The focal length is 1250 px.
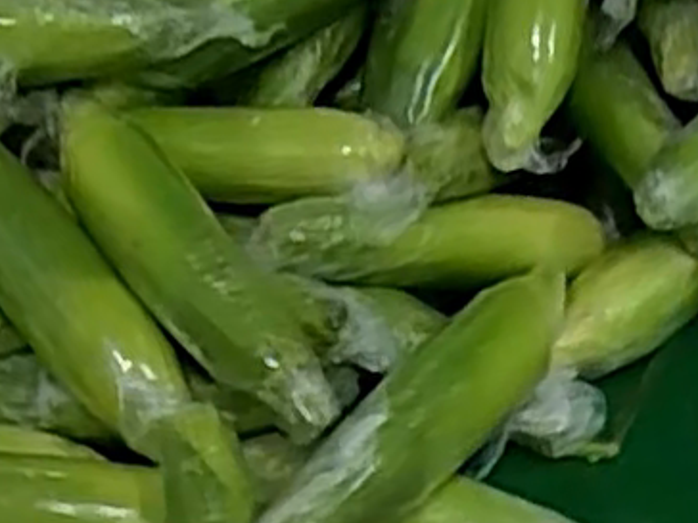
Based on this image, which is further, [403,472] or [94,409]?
[94,409]

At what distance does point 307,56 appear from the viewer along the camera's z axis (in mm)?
776

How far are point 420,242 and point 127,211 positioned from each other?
0.159m

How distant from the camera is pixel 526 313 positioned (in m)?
0.633

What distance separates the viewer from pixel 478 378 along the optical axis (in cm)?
59.9

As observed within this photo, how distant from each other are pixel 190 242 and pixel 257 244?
5.5 cm

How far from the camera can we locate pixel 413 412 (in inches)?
22.76

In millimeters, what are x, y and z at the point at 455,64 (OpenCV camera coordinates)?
(62, -115, 727)

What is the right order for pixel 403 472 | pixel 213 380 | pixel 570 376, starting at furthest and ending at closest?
1. pixel 570 376
2. pixel 213 380
3. pixel 403 472

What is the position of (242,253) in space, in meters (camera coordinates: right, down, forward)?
(-0.053, -0.004, 0.632)

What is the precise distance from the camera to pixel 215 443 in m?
0.604

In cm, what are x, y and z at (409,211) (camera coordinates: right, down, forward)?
(3.2, -2.7, 67.0)

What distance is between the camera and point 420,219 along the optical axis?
67.8 centimetres

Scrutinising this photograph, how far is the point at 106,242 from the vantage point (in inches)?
25.12

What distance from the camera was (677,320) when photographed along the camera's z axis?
707 millimetres

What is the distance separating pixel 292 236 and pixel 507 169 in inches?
5.17

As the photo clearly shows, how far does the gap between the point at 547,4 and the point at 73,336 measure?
1.067 ft

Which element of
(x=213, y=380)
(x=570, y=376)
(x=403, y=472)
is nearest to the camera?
(x=403, y=472)

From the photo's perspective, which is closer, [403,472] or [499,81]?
[403,472]

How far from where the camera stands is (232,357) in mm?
604

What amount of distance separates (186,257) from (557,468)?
23.4 cm

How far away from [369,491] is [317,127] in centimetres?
22.8
